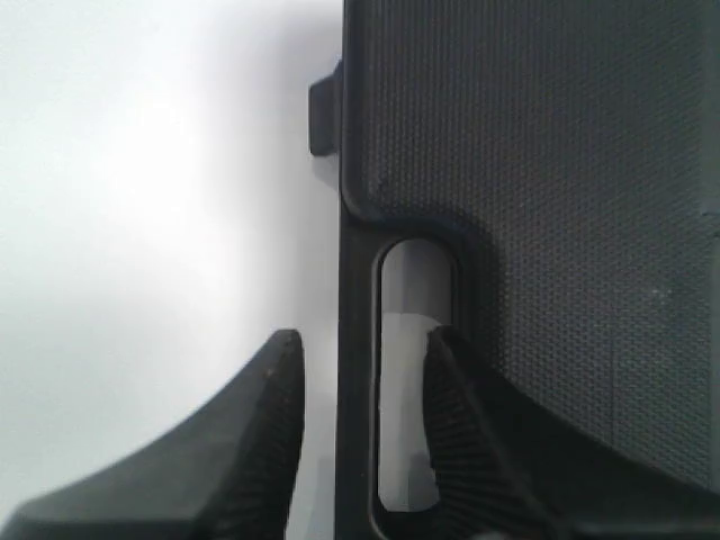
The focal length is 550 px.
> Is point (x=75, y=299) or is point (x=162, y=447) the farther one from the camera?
point (x=75, y=299)
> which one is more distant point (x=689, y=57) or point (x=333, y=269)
point (x=333, y=269)
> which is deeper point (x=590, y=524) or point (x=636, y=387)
point (x=636, y=387)
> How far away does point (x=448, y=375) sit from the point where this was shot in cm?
10.0 cm
